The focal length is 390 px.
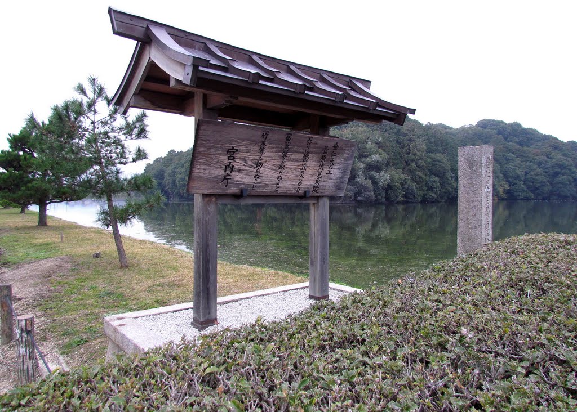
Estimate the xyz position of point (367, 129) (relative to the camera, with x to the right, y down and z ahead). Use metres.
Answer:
(7.84, -7.62, 38.56)

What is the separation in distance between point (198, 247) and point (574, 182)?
192ft

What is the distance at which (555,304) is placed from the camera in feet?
6.93

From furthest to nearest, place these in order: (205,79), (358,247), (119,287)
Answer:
(358,247) > (119,287) > (205,79)

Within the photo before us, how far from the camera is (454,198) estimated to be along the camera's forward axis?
44.5 meters

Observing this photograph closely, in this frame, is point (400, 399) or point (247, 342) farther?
point (247, 342)

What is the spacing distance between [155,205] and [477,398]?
756cm

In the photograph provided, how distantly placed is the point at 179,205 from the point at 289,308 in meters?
40.8

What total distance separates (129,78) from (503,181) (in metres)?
50.3

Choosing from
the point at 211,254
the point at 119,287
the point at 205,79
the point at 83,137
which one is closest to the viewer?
the point at 205,79

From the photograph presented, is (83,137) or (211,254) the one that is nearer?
(211,254)

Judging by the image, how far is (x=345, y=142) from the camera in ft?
15.0

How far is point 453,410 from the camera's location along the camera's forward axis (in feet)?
4.39

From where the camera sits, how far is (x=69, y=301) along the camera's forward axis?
5.76m

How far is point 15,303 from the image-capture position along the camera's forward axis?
5.64 m

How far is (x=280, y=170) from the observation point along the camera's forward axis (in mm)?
4102

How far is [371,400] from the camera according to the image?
138cm

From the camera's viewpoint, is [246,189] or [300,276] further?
[300,276]

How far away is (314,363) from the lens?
65.7 inches

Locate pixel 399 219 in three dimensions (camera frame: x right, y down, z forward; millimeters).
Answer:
(7028, 876, 24703)

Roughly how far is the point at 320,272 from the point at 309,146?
1.54 meters

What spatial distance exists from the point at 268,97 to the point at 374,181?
32.8 m

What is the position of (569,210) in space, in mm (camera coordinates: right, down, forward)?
(25487, 435, 35312)
